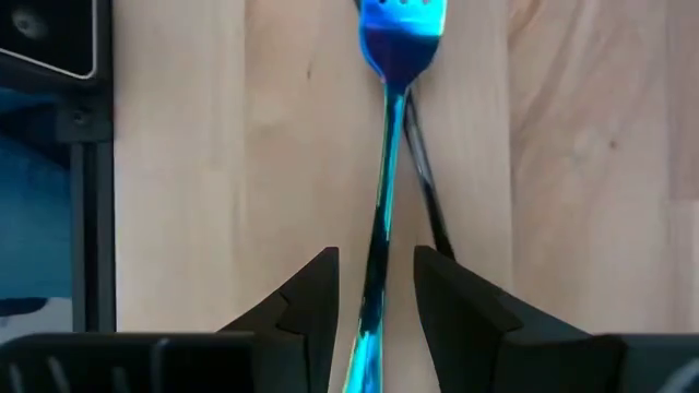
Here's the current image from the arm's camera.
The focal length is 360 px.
Depth-wise, along the approach, the blue fork lies in front of the fingers by 1.5 centimeters.
The end effector points straight at the blue fork after shifting 0.5 centimeters to the right and 6.7 centimeters up.
